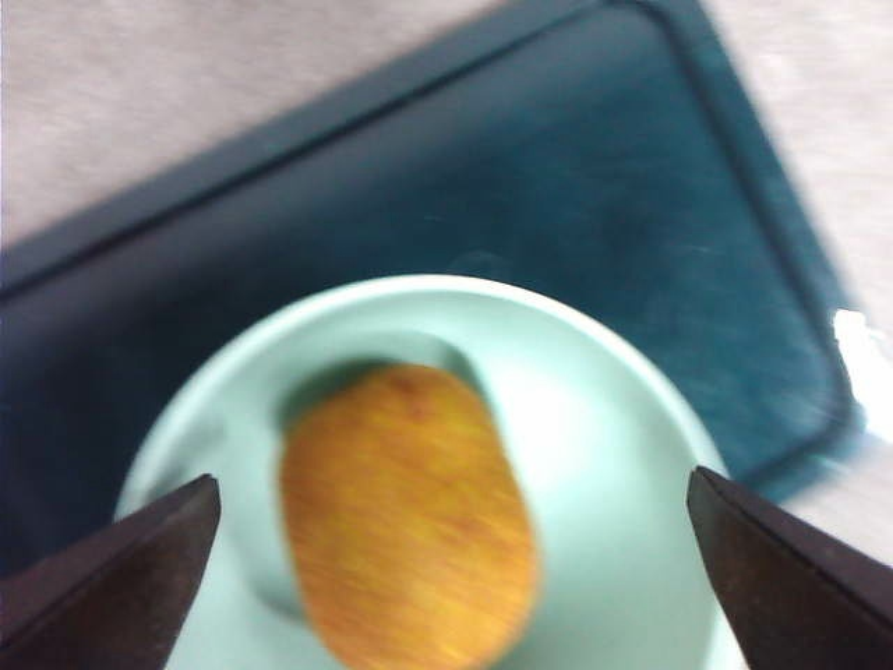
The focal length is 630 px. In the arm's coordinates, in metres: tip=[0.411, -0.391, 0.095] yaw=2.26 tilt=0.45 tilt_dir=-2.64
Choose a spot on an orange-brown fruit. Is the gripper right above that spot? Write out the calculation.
Orange-brown fruit: at (405, 517)
Where the gripper would land: (455, 477)
Offset right in the picture ≈ -0.011 m
Offset up in the picture ≈ -0.007 m
Picture right, in the arm's axes = (cos(yaw), sin(yaw)) = (cos(2.26), sin(2.26)) = (-0.636, 0.772)
Picture up, in the arm's axes = (-sin(yaw), cos(yaw)) = (-0.772, -0.636)
Move = offset right * picture right + offset up * picture up = -0.011 * (-0.636, 0.772) + (-0.007) * (-0.772, -0.636) = (0.012, -0.004) m
Goal = tip + move = (0.411, -0.391) + (0.012, -0.004) = (0.423, -0.395) m
Length of the move = sqrt(0.012^2 + (-0.004)^2) = 0.013 m
Lined up (within 0.02 m)? 0.013 < 0.02, so yes
